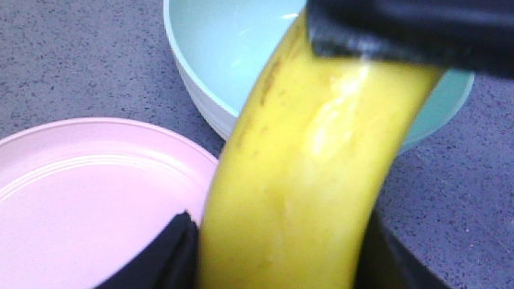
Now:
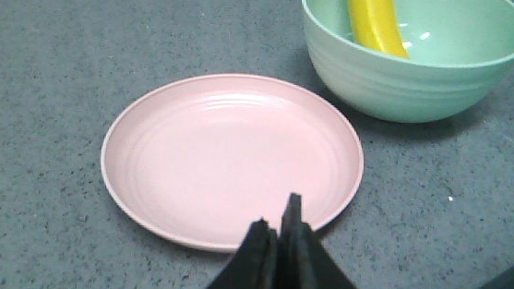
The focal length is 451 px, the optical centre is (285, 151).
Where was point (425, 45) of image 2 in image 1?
hidden
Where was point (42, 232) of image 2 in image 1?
out of view
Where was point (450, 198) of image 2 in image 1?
out of view
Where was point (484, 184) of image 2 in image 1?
hidden
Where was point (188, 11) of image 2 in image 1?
out of view
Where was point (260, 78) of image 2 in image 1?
[125, 122]
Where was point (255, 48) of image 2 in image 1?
[126, 39]
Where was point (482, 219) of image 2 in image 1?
out of view
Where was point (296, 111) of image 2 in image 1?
[179, 170]
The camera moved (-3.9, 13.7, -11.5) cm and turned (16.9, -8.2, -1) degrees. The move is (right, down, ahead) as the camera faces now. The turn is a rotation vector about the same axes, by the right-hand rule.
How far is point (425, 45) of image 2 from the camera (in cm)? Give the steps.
In image 1: hidden, so can't triangulate
Estimated depth: about 48.2 cm
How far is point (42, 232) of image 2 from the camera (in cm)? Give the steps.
In image 1: out of view, so can't triangulate
Estimated depth: about 30.7 cm
